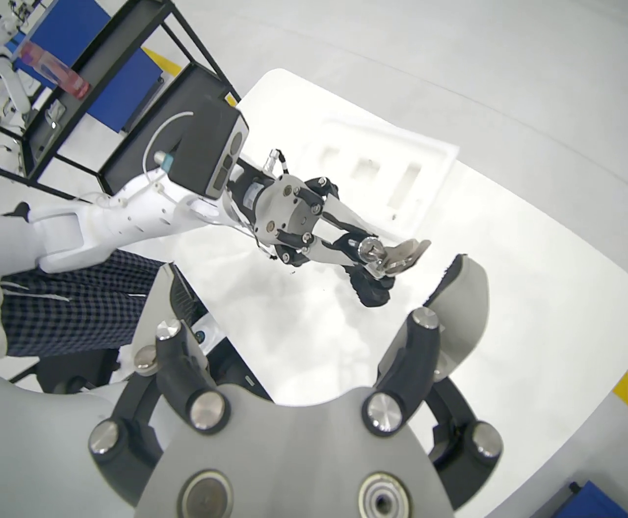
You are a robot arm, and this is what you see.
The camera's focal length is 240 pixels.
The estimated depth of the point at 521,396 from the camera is 340 millimeters.
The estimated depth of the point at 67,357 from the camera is 768 millimeters.
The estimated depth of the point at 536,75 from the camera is 1053 millimeters.
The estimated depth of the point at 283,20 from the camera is 1673 millimeters.
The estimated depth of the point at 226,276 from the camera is 556 millimeters.
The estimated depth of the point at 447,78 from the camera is 1201 millimeters.
